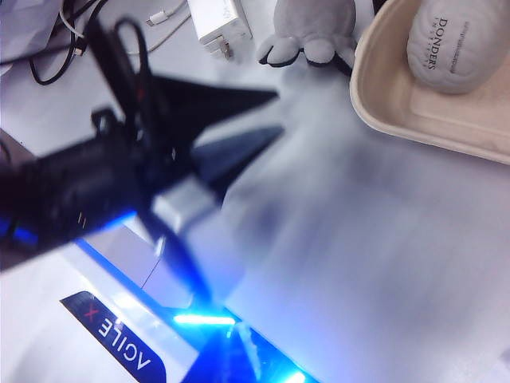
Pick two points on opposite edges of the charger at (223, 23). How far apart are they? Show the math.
True span ≈ 4.5 cm
Edge pixels: (197, 33), (244, 17)
Apparent span = √((244 - 197)² + (33 - 17)²) = 50 px
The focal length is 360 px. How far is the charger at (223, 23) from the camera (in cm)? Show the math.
Distance = focal length · true span / apparent span = 360 · 4.5 / 50 = 32.4 cm
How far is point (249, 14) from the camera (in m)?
0.35
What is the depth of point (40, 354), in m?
0.34
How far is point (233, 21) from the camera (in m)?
0.32
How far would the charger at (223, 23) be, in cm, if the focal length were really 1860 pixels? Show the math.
Distance = focal length · true span / apparent span = 1860 · 4.5 / 50 = 167.4 cm
